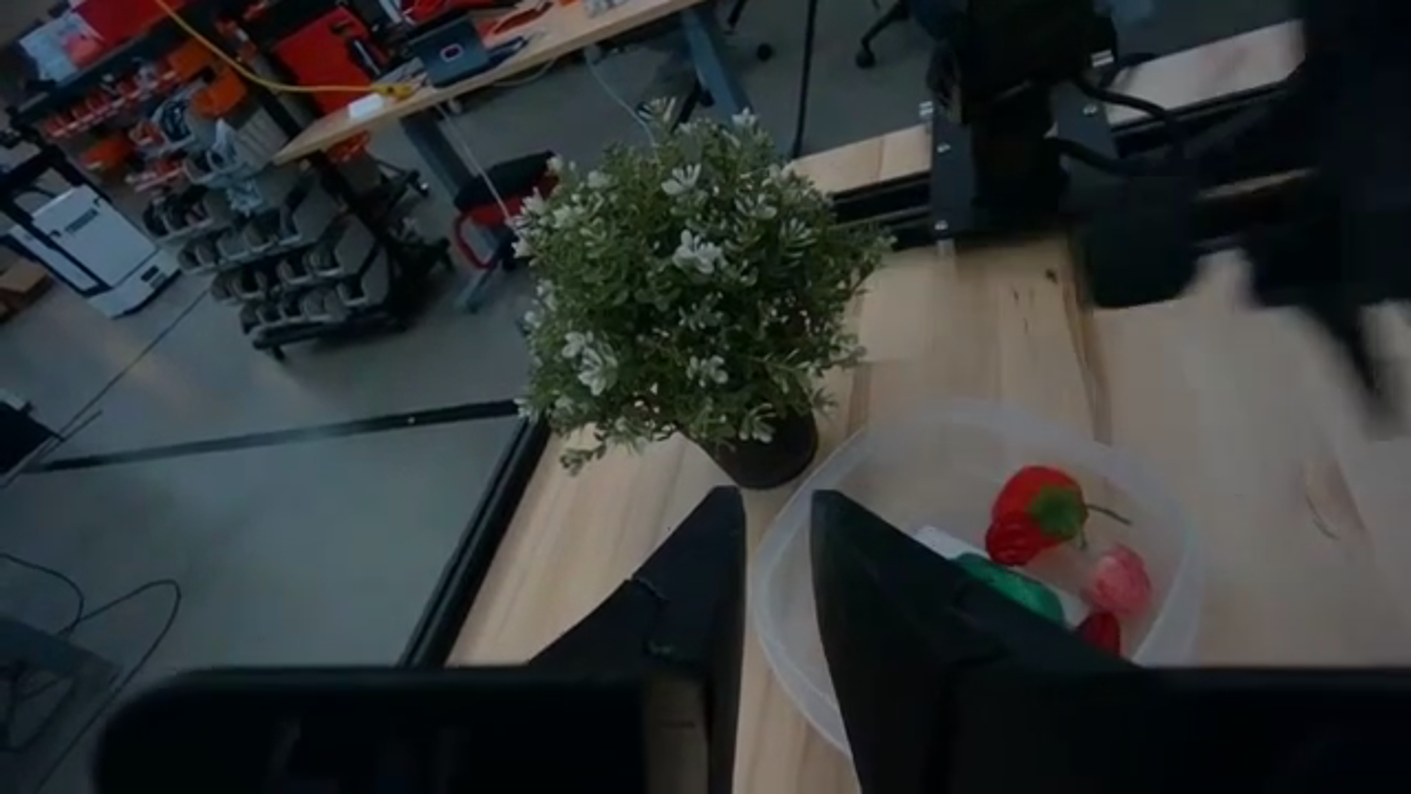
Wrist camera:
Q1. Which of the container seen at <922, 466> and the red toy fruit seen at <1041, 510> is the camera farther from?
A1. container

Q2. the red toy fruit seen at <1041, 510>, width
[inches] Just the number.
A2. 1.8

Q3. The bushy green potted plant — depth, in inches? Just the number.
A3. 11.9

